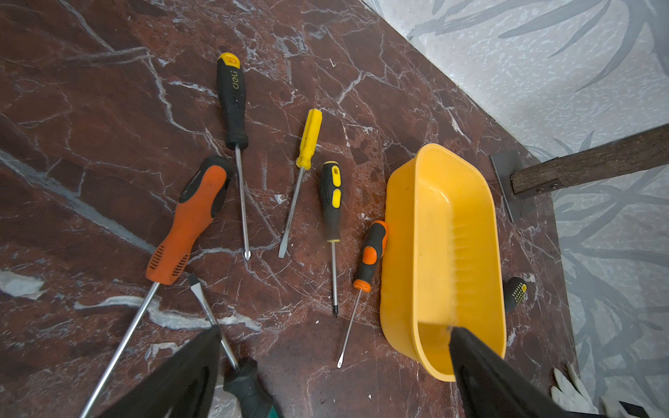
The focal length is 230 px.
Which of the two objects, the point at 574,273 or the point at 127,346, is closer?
the point at 127,346

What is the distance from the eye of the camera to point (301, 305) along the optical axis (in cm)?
23.3

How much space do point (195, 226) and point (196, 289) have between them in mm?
46

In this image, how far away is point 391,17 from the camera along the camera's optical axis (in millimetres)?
442

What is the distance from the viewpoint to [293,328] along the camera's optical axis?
224 mm

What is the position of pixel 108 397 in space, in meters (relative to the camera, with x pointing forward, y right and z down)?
(0.154, -0.148, 0.118)

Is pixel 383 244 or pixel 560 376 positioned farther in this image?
pixel 560 376

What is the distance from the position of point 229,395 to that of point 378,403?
159mm

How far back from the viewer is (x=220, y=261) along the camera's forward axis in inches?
8.06

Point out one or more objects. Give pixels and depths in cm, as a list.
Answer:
- storage box [401,202]: 27.7 cm
- dotted handle [516,293]: 39.8 cm

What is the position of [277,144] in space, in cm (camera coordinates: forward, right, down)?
(25.7, -6.0, -6.5)

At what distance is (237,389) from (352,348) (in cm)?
12.0

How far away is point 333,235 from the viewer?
9.89 inches

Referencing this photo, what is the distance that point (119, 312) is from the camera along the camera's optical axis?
0.165 metres

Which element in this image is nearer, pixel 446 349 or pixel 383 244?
pixel 383 244

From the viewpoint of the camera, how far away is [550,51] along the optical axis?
452 mm

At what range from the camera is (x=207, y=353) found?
87mm

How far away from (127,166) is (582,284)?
3.060 feet
